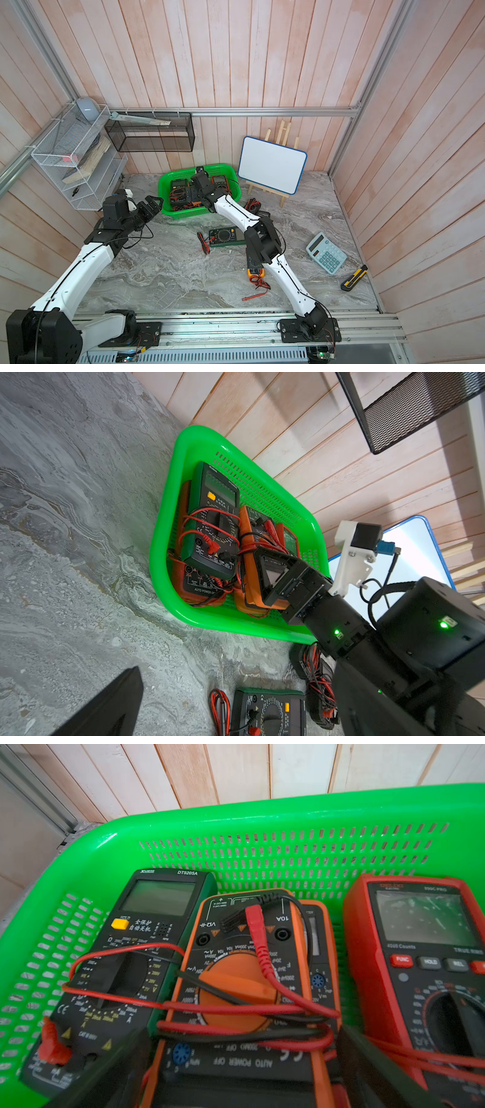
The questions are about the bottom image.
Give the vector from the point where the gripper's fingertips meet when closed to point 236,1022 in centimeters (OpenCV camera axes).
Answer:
(-0.4, -0.7, 0.2)

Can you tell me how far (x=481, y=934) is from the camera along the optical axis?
126 mm

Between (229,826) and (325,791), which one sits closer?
(229,826)

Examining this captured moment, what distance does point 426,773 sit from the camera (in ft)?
0.617

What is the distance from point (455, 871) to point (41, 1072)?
30.4cm

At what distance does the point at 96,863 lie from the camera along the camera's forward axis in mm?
183

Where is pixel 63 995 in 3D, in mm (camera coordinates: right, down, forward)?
(-123, 44, 141)

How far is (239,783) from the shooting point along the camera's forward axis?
259mm

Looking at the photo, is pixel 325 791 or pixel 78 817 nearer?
pixel 325 791

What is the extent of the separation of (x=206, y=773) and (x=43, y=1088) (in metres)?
0.311

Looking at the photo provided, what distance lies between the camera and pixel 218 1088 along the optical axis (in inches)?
3.39

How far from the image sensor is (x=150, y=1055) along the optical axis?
4.26 inches

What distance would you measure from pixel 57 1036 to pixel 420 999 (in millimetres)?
214

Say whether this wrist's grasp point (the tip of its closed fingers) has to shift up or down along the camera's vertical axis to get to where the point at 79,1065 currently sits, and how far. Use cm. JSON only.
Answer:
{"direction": "down", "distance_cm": 2.4}

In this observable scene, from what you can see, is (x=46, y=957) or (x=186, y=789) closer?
(x=46, y=957)

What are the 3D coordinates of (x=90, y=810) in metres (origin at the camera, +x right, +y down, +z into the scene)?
(-0.279, -0.199, 0.375)

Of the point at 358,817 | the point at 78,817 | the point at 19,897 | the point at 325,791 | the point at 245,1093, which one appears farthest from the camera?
the point at 78,817

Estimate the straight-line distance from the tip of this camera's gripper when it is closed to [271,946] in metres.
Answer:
0.047

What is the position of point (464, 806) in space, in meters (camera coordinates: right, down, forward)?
(0.140, -0.070, 0.125)

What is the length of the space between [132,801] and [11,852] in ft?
0.725

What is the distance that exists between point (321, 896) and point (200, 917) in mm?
124

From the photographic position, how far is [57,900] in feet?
0.551

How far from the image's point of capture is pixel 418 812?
5.21 inches

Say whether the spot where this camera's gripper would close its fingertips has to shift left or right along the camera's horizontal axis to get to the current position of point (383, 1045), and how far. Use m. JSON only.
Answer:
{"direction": "right", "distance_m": 0.076}

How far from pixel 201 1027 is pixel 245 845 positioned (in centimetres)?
13.4

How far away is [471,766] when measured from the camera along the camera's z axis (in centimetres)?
17.3

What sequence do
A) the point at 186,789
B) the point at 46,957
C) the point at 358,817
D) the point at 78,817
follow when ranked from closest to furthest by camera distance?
the point at 358,817 < the point at 46,957 < the point at 186,789 < the point at 78,817
